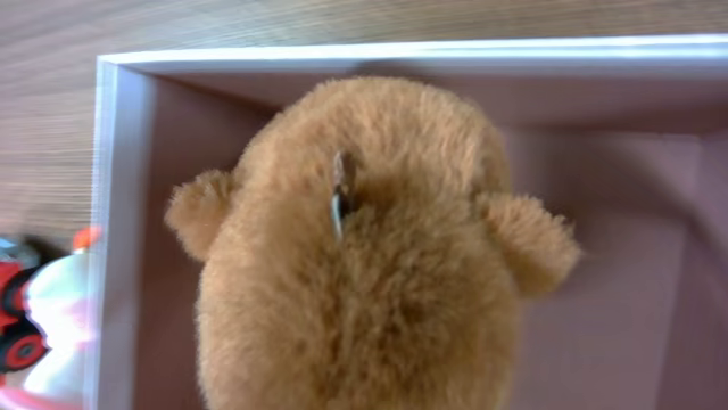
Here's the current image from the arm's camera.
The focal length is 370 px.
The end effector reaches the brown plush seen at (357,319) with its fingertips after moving 0.0 cm to the left, 2.3 cm up and 1.8 cm back.
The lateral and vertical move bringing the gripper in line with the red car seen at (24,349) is 23.1 cm to the left and 12.4 cm down.
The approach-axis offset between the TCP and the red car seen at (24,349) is 11.4 cm.
